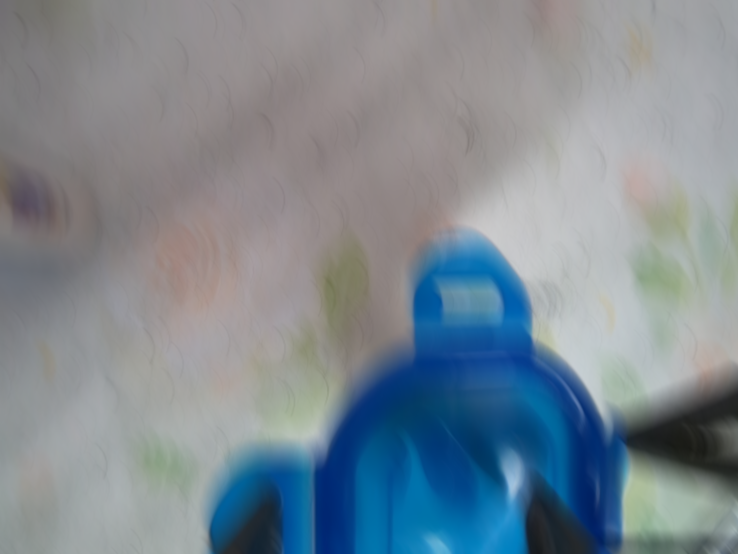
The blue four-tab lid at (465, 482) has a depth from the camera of 10 cm.
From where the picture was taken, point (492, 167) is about 25 cm away.
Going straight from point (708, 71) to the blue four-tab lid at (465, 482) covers 34 cm.
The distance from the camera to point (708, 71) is 26 cm.
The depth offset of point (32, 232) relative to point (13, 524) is -4 cm.
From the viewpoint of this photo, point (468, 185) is 25 cm away.
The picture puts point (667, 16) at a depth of 26 cm.
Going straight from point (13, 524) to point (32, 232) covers 16 cm.
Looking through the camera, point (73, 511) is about 23 cm away.
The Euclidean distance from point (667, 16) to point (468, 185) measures 19 cm.
